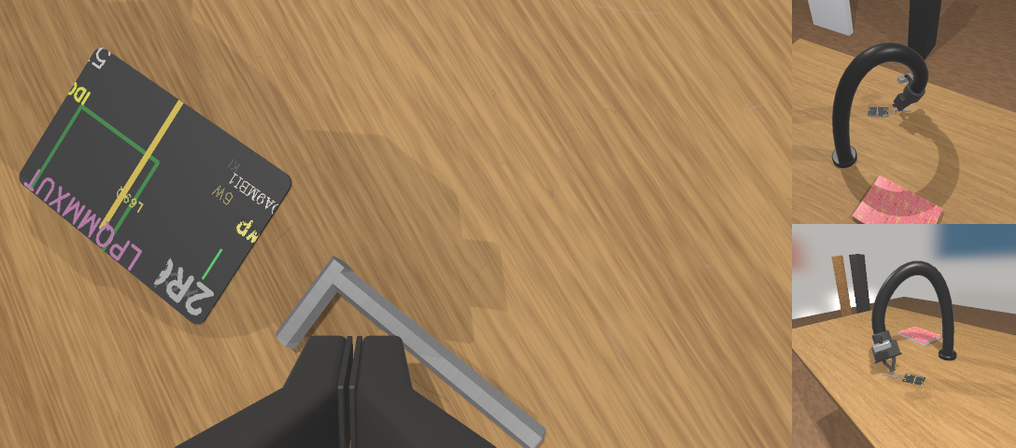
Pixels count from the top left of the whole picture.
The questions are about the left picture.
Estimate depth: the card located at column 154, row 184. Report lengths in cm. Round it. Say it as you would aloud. sixteen centimetres
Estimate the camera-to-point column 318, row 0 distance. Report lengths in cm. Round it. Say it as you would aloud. sixteen centimetres
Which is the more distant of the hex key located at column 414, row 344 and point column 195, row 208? point column 195, row 208
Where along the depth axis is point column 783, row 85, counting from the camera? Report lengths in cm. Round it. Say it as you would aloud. thirteen centimetres
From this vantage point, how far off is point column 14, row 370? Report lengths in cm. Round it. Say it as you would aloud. seventeen centimetres
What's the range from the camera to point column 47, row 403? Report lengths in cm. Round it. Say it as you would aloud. seventeen centimetres
